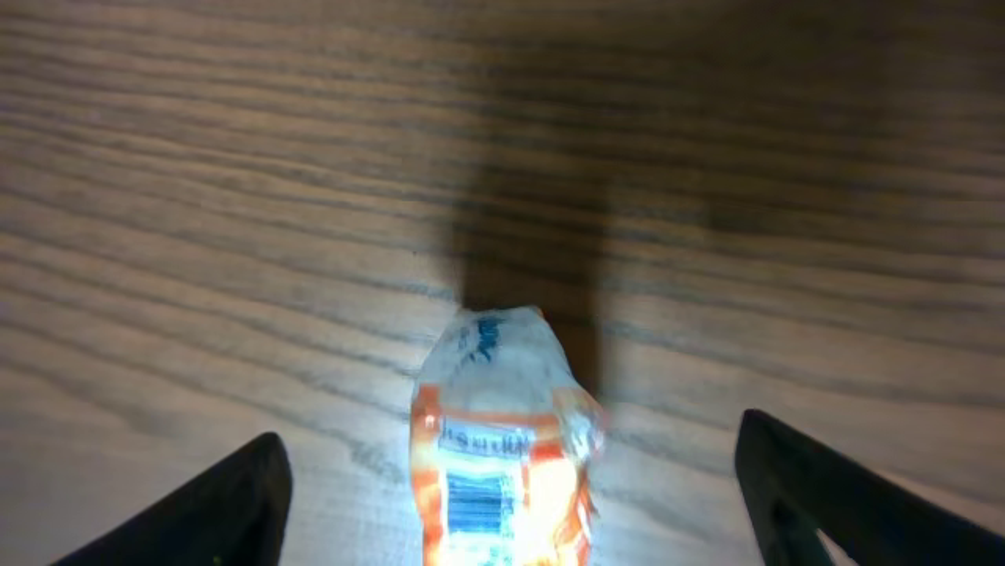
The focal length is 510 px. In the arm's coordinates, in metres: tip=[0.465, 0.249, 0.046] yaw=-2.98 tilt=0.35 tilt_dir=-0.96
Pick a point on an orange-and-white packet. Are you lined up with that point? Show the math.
Orange-and-white packet: pixel (507, 418)
Where the gripper would land: (496, 468)
Error right in the picture ≈ 0.001 m
Error up in the picture ≈ 0.008 m
Picture right, in the arm's axes = (cos(yaw), sin(yaw)) = (cos(-2.98), sin(-2.98)) = (-0.987, -0.161)
Picture up, in the arm's axes = (-sin(yaw), cos(yaw)) = (0.161, -0.987)
Move = error right * picture right + error up * picture up = 0.001 * (-0.987, -0.161) + 0.008 * (0.161, -0.987) = (0.000, -0.008) m
Target = tip + move = (0.465, 0.249) + (0.000, -0.008) = (0.465, 0.241) m
Length of the move = sqrt(0.000^2 + (-0.008)^2) = 0.008 m
Lined up (within 0.02 m)? 0.008 < 0.02, so yes
